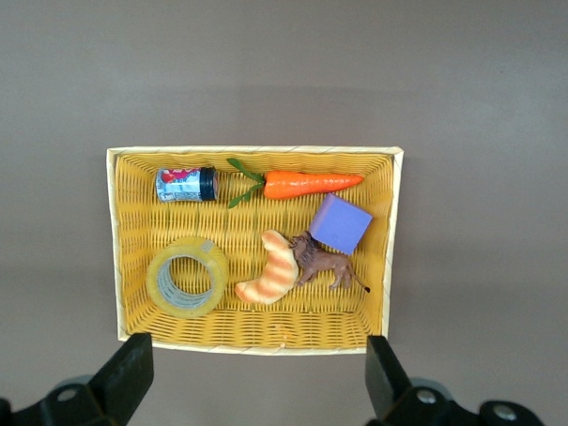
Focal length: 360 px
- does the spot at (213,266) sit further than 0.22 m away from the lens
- Yes.
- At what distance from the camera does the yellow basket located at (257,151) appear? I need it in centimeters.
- 47.2 cm.
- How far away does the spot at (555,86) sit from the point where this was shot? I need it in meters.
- 0.514 m.
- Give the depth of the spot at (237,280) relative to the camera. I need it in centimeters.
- 56.4 cm.
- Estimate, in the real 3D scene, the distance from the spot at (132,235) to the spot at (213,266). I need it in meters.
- 0.129 m.
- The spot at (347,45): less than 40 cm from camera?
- No.
